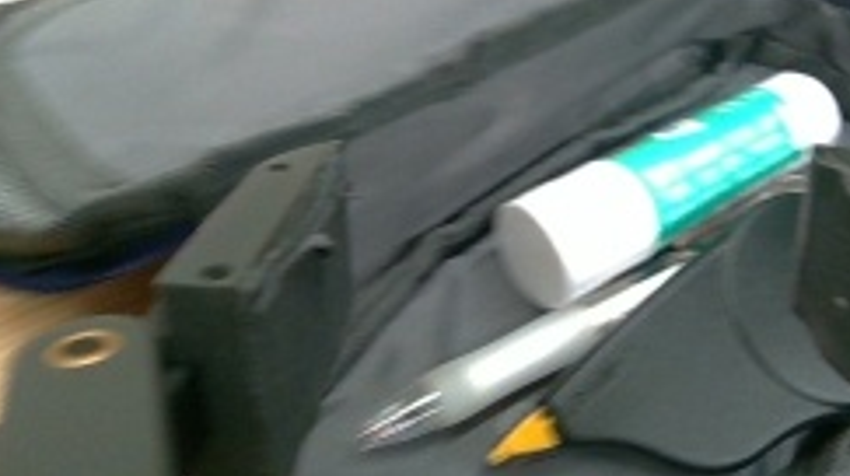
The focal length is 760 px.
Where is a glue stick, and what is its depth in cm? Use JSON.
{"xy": [599, 215], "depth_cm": 16.2}
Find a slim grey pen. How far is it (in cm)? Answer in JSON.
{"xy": [547, 344], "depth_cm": 16.4}
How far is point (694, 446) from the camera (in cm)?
15.4
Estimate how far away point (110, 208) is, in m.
0.13
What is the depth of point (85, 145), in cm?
13.7
